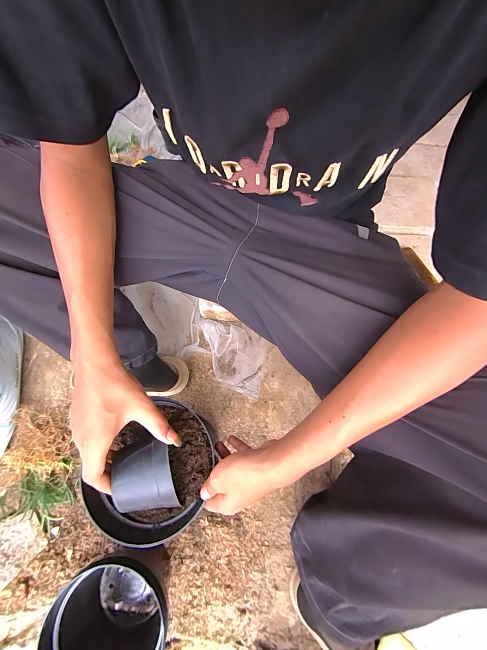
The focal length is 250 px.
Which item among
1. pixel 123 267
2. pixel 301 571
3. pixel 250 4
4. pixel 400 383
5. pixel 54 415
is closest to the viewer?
pixel 250 4

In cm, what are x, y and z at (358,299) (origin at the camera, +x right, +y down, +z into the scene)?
(12.5, -2.8, 27.3)

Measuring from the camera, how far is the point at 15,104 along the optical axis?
202mm

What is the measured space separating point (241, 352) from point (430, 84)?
517mm

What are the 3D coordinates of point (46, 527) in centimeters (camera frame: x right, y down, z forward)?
(-39.7, 40.7, 50.5)

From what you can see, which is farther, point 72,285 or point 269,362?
point 269,362

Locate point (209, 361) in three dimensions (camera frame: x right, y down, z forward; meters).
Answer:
(-0.083, 0.088, 0.616)

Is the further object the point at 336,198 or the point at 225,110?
the point at 336,198

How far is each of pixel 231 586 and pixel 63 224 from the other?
674mm

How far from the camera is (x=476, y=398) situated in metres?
0.221

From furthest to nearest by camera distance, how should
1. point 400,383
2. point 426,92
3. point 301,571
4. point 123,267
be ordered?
point 301,571, point 123,267, point 400,383, point 426,92

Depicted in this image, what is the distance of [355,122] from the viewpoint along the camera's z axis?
0.170m

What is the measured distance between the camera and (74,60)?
19.2 centimetres

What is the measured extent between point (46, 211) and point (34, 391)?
19.86 inches

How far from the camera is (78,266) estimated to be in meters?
0.280

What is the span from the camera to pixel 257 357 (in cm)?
61.4

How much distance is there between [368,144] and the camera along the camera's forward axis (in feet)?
0.612

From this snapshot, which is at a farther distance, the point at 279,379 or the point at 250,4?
the point at 279,379

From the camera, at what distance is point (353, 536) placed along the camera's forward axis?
13.47 inches

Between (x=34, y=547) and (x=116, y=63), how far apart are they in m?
0.778

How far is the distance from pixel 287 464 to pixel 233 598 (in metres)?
0.460

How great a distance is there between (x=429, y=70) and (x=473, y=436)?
261 mm

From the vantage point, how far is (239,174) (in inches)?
8.99
